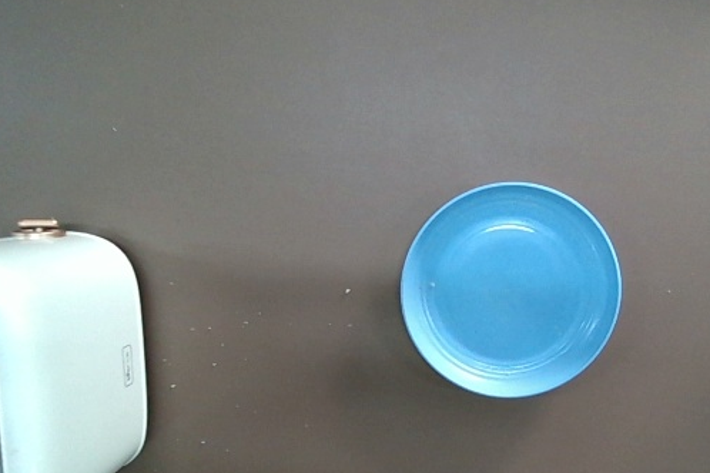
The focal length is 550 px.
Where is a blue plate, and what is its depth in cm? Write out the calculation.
Location: (511, 288)
Edges: (399, 290), (622, 290)
Span in the image = 622 - 399 = 223 px
Physical span ~ 20.0 cm
Distance from the camera = focal length * physical span / span in the image = 550 * 20.0 / 223 = 49.3 cm
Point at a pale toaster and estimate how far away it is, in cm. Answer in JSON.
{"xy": [47, 364], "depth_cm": 39.0}
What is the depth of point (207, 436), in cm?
55.0
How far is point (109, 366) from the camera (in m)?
0.46
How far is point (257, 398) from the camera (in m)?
0.54
